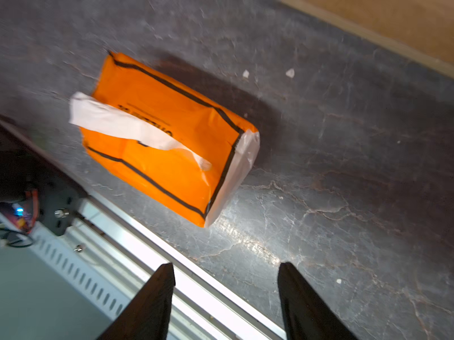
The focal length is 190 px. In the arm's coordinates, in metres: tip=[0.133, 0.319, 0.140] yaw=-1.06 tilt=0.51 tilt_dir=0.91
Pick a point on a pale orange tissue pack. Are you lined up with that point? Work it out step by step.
Pale orange tissue pack: at (165, 138)
Spot straight below the gripper: (247, 213)
Error right in the image ≈ -0.054 m
Error up in the image ≈ 0.070 m
Image right, in the arm's axes = (cos(yaw), sin(yaw)) = (cos(-1.06), sin(-1.06)) = (0.489, -0.872)
Image up, in the arm's axes = (-sin(yaw), cos(yaw)) = (0.872, 0.489)
Move = error right × image right + error up × image up = -0.054 × (0.489, -0.872) + 0.070 × (0.872, 0.489) = (0.035, 0.081) m
New position = tip + move = (0.133, 0.319) + (0.035, 0.081) = (0.168, 0.400) m
Length of the move = √(0.035² + 0.081²) = 0.088 m
Lined up (within 0.02 m)? 0.088 ≥ 0.02, so no
